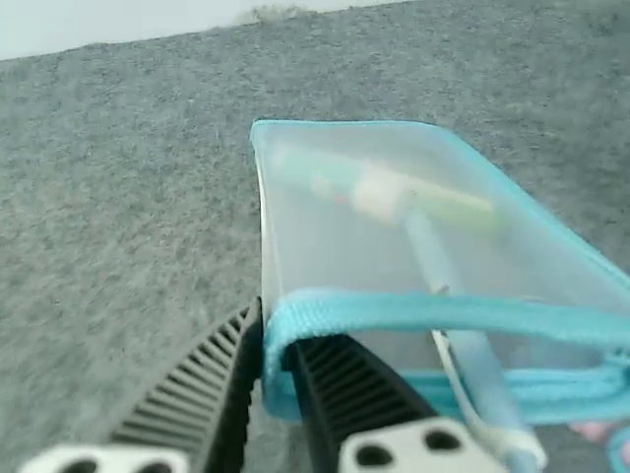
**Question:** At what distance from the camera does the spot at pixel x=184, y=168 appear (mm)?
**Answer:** 262

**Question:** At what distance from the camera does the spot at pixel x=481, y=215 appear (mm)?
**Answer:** 212

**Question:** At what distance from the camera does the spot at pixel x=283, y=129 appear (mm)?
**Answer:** 261

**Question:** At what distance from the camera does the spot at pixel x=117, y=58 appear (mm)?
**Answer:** 338

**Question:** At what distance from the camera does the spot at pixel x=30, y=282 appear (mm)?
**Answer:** 225

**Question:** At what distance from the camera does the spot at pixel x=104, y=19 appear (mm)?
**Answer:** 353

